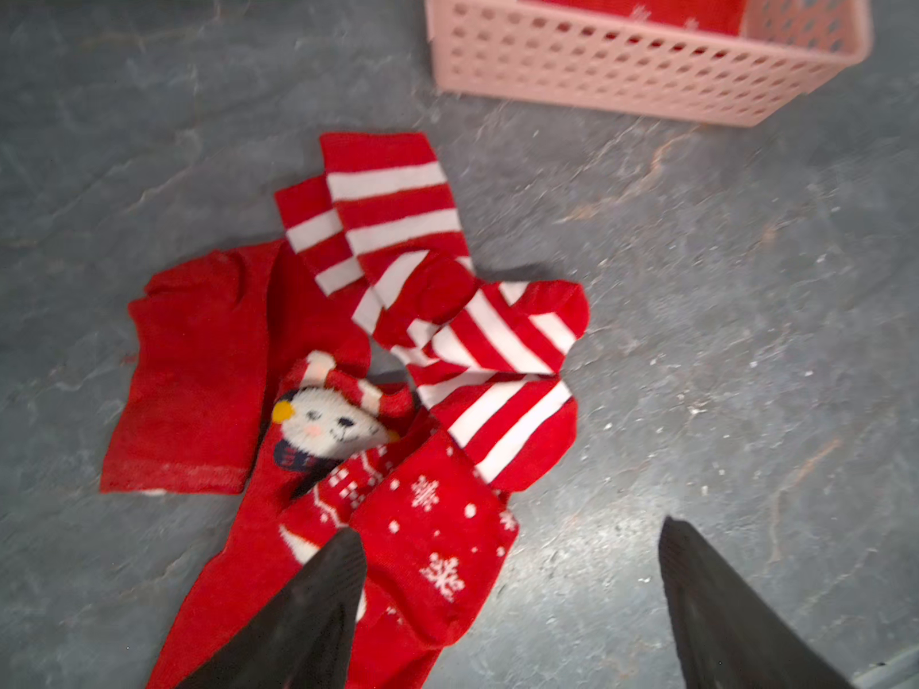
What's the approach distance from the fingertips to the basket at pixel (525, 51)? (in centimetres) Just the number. 22.5
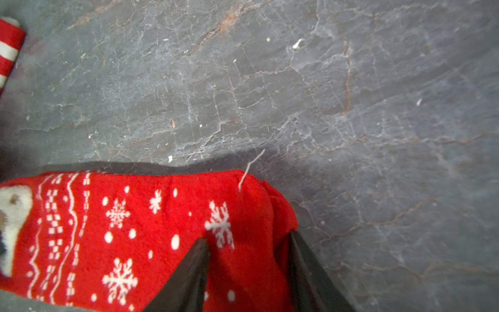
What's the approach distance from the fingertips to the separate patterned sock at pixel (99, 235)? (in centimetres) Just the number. 1.8
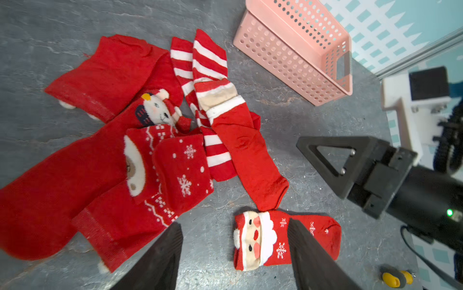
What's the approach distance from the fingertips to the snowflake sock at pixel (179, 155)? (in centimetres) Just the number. 10.6
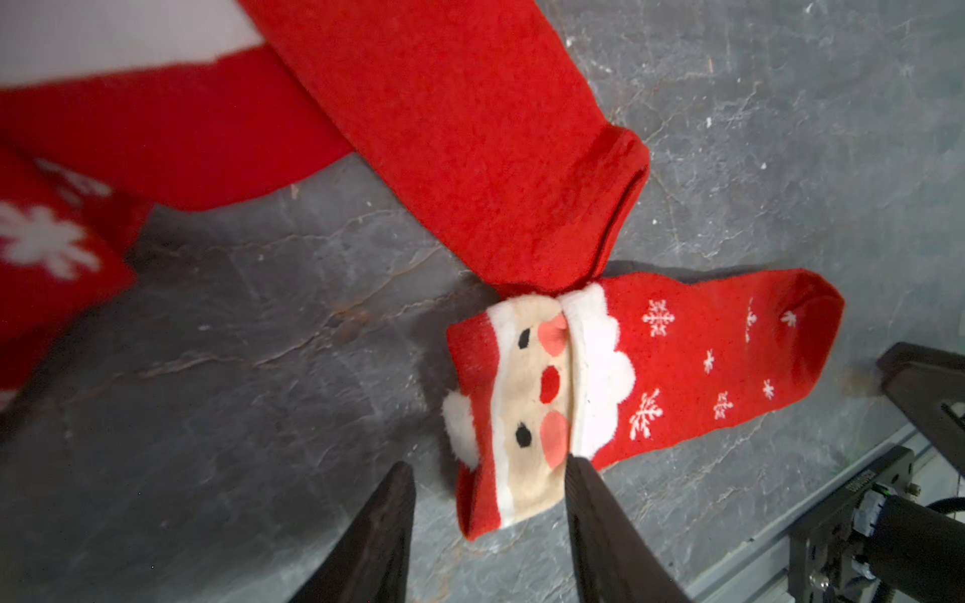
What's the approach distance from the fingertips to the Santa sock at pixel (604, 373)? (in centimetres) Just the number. 4.3
